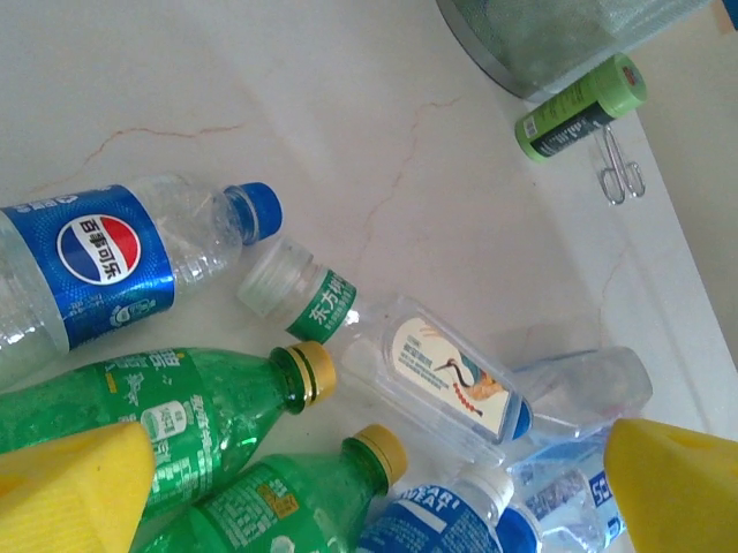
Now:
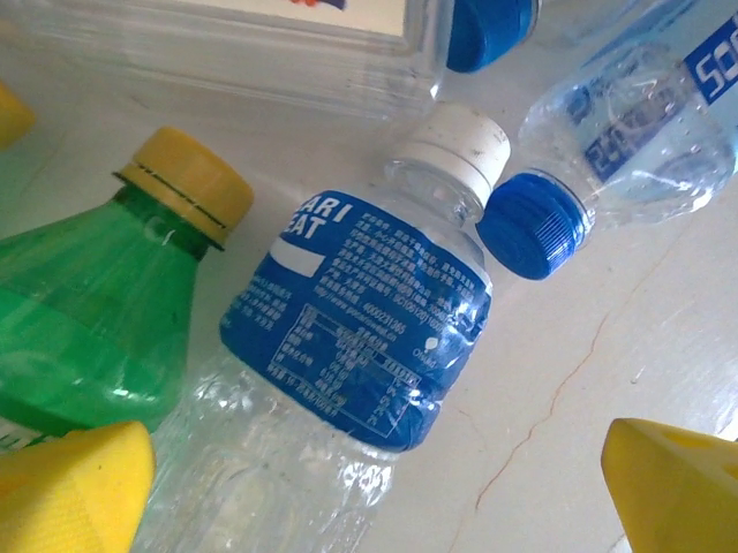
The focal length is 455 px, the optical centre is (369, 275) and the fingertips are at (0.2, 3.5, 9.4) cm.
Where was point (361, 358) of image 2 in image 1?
out of view
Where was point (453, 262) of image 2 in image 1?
[496, 547]
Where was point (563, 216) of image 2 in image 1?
[530, 542]
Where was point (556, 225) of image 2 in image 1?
[527, 546]
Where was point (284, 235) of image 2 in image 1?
[419, 503]
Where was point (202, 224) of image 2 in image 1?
[387, 478]
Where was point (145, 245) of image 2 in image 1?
[355, 479]
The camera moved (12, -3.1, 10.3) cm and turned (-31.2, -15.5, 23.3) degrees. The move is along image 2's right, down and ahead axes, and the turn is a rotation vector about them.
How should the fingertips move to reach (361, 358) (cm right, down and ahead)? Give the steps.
Same point in image 1: out of view, so can't triangulate
Depth ~ 9.9 cm
Right of the camera = (x - centre x) * depth / focal length = (361 - 369) * 9.9 / 455 = -0.2 cm
Down from the camera = (y - centre y) * depth / focal length = (358 - 275) * 9.9 / 455 = 1.8 cm
From the fingertips = (right, down, depth) - fingertips = (-0.2, 1.8, 9.9) - (0.2, 3.5, 9.4) = (-0.4, -1.7, 0.5) cm
If I closed now, would that point be between the fingertips? maybe
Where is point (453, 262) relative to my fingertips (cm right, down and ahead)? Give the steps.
Same point in image 1: (496, 547)
Lens distortion: small
Corrected for the turn = (496, 547) rotated by (31.2, 15.5, -23.3) degrees = (669, 198)
Disparity in x = 669 - 453 = 216 px
Pixels from centre = 669 - 369 = 300 px
Depth = (focal length * move right - pixels from centre * move ahead) / disparity = (455 * 12 - 300 * 10.3) / 216 = (5460 - 3090) / 216 = 2370 / 216 = 11.0 cm
Right of the camera = (x - centre x) * depth / focal length = (453 - 369) * 11.0 / 455 = 2.0 cm
Down from the camera = (y - centre y) * depth / focal length = (262 - 275) * 11.0 / 455 = -0.3 cm
From the fingertips = (right, down, depth) - fingertips = (2.0, -0.3, 11.0) - (0.2, 3.5, 9.4) = (1.8, -3.8, 1.6) cm
If I closed now, would that point be between the fingertips? no
